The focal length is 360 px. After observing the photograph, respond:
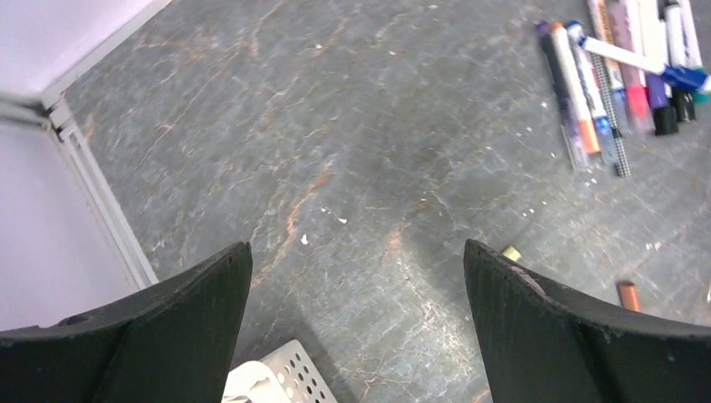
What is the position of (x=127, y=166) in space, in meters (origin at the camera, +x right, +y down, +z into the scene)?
(-0.280, -0.043, 0.430)

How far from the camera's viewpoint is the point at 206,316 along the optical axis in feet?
0.342

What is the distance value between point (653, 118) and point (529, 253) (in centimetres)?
16.1

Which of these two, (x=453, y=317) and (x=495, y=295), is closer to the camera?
(x=495, y=295)

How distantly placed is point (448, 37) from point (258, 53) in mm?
202

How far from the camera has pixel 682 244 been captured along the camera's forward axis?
0.319 m

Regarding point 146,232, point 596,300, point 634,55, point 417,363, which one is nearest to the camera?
point 596,300

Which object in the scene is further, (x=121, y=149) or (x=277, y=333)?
(x=121, y=149)

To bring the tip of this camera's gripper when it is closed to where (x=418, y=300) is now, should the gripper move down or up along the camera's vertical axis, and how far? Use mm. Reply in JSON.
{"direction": "down", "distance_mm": 80}

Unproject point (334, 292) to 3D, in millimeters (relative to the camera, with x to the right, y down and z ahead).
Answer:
(-29, 95, 382)

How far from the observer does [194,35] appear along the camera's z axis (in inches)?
16.19

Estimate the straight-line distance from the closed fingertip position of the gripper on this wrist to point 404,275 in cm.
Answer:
23.0

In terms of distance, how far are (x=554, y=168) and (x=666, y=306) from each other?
0.156 meters

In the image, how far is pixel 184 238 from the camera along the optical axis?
41.6 centimetres

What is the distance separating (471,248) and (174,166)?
38.3cm

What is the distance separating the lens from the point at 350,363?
0.380m

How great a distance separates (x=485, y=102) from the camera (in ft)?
1.150

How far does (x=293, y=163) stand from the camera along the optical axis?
0.390 m

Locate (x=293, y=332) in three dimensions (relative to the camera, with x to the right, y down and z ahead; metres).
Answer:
(-0.073, 0.140, 0.391)

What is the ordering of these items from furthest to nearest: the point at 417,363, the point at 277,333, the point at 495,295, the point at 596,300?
the point at 277,333, the point at 417,363, the point at 495,295, the point at 596,300

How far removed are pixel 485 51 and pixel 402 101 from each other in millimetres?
91

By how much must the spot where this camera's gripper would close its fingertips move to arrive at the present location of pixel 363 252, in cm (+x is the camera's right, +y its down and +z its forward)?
(0.4, 3.3, 22.6)

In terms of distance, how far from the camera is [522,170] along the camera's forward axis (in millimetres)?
345

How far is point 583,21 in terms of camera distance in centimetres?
33.2

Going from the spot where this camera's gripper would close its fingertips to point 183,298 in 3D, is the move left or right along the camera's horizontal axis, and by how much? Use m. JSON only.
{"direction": "left", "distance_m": 0.043}

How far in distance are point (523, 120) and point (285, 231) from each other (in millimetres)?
265
